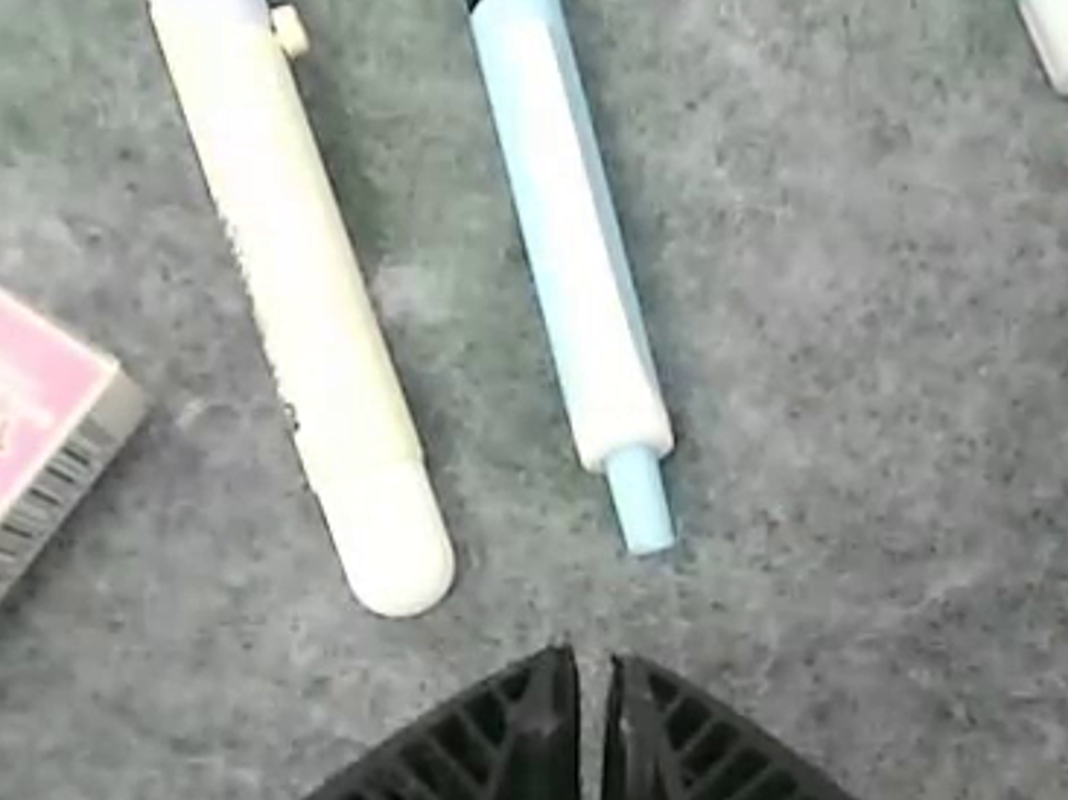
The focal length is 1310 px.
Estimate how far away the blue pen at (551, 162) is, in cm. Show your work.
Physical size ≈ 1.0 cm
Edge pixels: (507, 174), (598, 151)
Size in pixels = √((598 - 507)² + (174 - 151)²) = 94 px
Depth = focal length × physical size / size in pixels = 1310 × 1.0 / 94 = 13.9 cm
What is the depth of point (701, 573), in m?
0.148
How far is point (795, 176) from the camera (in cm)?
15.9
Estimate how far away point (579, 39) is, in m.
0.157
